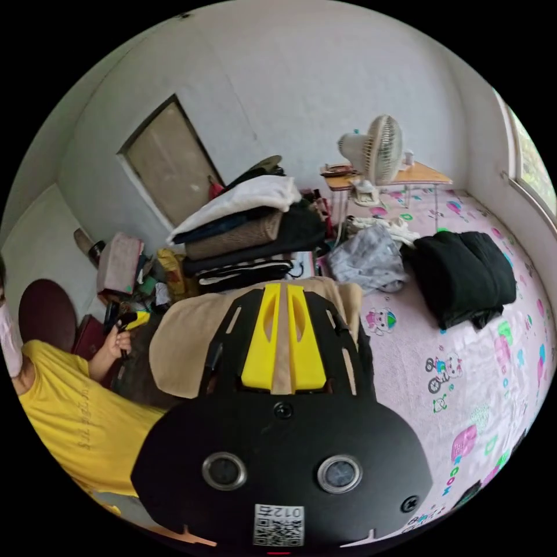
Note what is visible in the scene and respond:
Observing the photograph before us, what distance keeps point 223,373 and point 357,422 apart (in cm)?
5.5

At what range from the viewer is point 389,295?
64.7 cm

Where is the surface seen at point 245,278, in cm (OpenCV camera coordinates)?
(-11.3, -2.2, 52.9)

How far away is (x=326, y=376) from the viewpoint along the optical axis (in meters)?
0.06

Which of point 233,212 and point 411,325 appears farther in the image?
point 411,325

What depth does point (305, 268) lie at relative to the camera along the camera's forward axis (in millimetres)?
590

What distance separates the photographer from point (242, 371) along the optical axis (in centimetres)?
6.2

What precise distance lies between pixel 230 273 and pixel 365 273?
614 mm

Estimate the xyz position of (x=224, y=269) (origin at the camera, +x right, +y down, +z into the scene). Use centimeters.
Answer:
(-17.9, -5.0, 51.7)

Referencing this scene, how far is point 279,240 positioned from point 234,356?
416mm

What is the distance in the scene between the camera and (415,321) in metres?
0.53

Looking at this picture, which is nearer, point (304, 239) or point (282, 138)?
point (304, 239)

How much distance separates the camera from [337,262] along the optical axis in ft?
2.64

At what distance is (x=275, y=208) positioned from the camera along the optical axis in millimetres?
424

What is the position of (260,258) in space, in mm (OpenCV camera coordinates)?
(-54, -77, 469)

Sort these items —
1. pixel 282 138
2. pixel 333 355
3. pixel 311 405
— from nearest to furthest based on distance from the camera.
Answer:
pixel 311 405 → pixel 333 355 → pixel 282 138

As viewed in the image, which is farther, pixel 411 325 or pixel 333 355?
pixel 411 325

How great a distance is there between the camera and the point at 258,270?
1.662ft

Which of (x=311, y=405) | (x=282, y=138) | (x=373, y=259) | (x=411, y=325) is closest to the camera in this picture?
(x=311, y=405)

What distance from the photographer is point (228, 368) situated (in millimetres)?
63

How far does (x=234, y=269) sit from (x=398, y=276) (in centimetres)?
71.4

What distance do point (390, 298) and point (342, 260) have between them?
0.31m

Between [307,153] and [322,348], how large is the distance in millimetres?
1488
